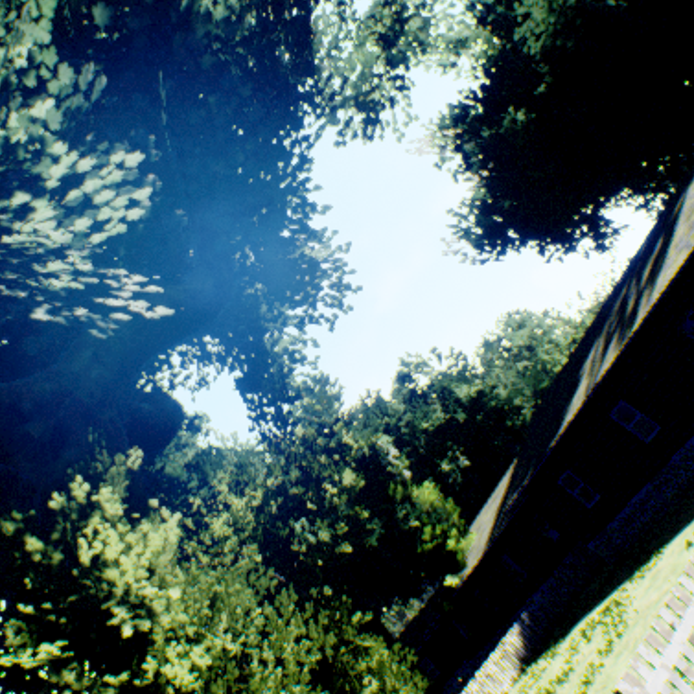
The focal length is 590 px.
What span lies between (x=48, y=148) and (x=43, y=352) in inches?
438

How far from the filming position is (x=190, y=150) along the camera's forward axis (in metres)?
21.9

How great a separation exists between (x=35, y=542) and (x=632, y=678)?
7.04m

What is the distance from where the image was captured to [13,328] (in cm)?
1952

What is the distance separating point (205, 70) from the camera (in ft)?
56.3

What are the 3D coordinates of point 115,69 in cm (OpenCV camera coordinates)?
(-883, -1059, 2026)

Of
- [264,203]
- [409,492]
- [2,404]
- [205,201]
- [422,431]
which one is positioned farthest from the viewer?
[422,431]

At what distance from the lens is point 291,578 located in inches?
1829

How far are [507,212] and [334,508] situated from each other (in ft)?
75.3

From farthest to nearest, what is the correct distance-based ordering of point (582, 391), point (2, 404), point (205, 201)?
point (582, 391) → point (205, 201) → point (2, 404)

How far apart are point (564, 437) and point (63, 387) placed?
70.5 feet

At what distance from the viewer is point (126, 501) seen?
43.9ft

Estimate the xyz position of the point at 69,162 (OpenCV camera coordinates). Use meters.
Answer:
(-4.54, -3.00, 8.79)

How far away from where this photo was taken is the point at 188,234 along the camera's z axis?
18.0 metres

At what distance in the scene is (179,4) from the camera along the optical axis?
632 inches

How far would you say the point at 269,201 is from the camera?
23156 mm

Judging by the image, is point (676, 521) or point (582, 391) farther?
point (582, 391)

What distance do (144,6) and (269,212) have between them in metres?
9.95

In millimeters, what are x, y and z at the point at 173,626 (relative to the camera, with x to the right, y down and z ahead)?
(-2224, 3440, 7745)

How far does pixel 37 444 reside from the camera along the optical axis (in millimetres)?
13927

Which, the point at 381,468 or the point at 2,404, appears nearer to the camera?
the point at 2,404

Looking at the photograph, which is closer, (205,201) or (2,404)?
(2,404)

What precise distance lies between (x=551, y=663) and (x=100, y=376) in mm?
19061
